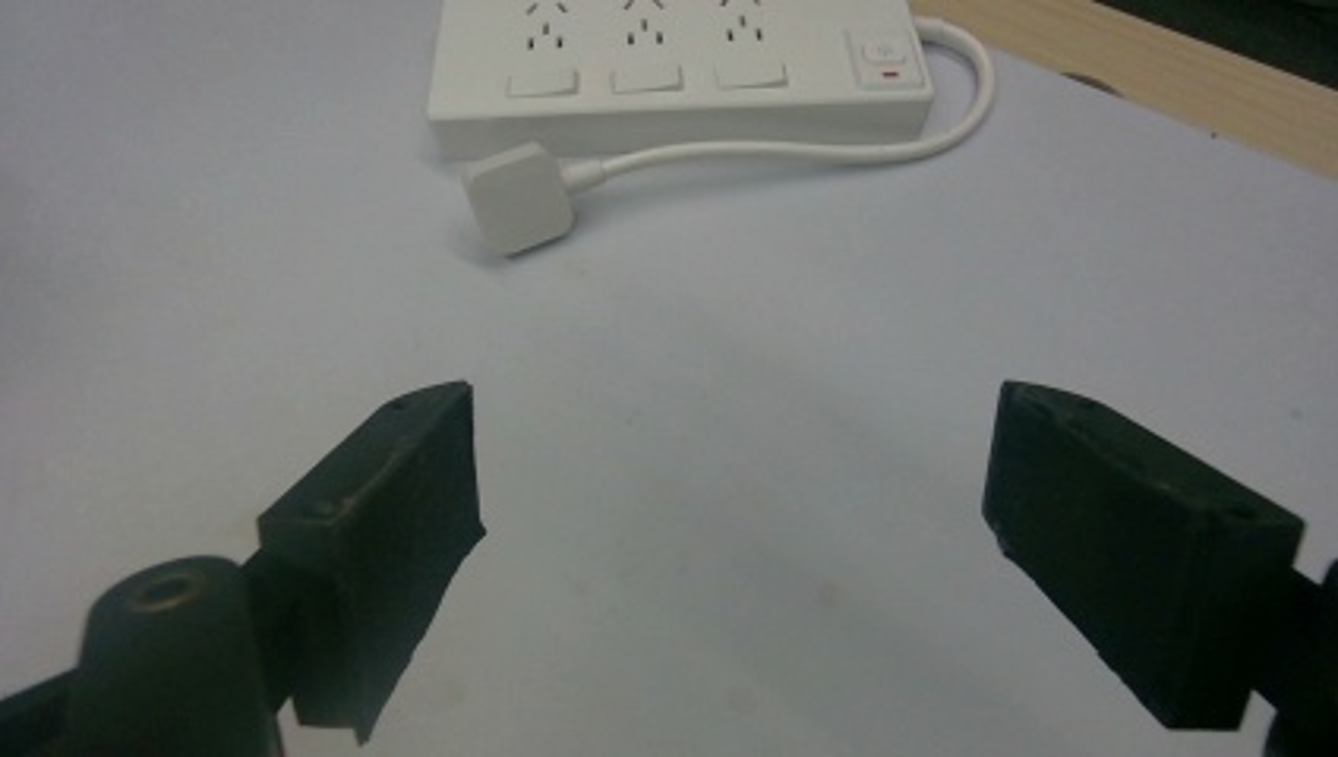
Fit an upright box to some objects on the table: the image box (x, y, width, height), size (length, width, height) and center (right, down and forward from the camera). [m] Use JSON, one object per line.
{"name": "white power plug", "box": [464, 142, 110, 113], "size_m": [0.036, 0.023, 0.036], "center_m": [-0.057, -0.065, 0.267]}

